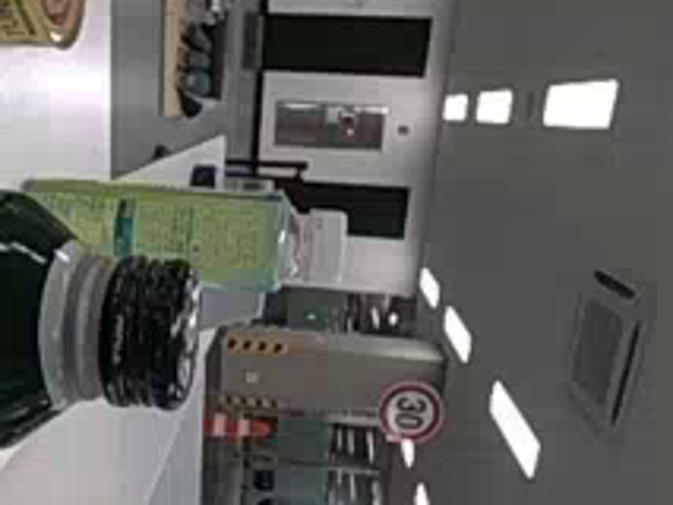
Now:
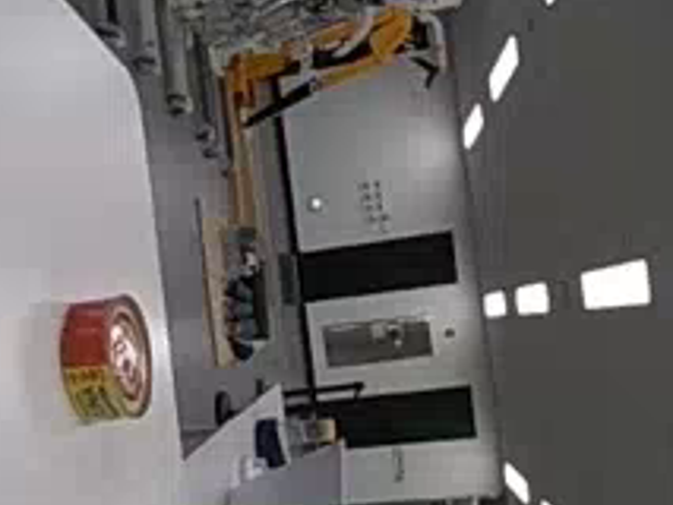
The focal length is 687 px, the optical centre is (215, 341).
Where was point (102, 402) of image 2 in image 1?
[15, 9]
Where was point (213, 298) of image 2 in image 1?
[168, 38]
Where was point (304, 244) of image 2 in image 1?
[275, 4]
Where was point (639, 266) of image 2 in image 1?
[609, 87]
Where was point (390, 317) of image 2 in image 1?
[347, 103]
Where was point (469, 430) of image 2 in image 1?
[397, 231]
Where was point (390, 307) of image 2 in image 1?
[349, 92]
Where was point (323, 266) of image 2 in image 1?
[290, 33]
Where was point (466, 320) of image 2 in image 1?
[422, 119]
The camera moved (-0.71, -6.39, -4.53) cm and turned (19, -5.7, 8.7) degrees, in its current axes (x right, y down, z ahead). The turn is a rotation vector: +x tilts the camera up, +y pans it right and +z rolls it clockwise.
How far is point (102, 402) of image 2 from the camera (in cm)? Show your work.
Match in image 1: (15, 9)
Lens distortion: small
Without the rotation = (15, 9) rotated by (-19, 5.7, -8.7) degrees = (75, 288)
Parallax in y = 288 - 402 = -114 px
Pixels from centre = 288 - 341 = -53 px
Depth = (focal length · move down - pixels from centre · move ahead) / parallax = (687 · (-6.39) - (-53) · (-4.53)) / (-114) = (-4389.93 - 240.09) / (-114) = -4630.02 / (-114) = 40.6 cm
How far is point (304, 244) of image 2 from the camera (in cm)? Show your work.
Match in image 1: (275, 4)
Lens distortion: small
Without the rotation = (275, 4) rotated by (-19, 5.7, -8.7) degrees = (305, 243)
Parallax in x = 305 - 304 = 1 px, too small to triangulate
Estimated depth ≈ 1071.4 cm
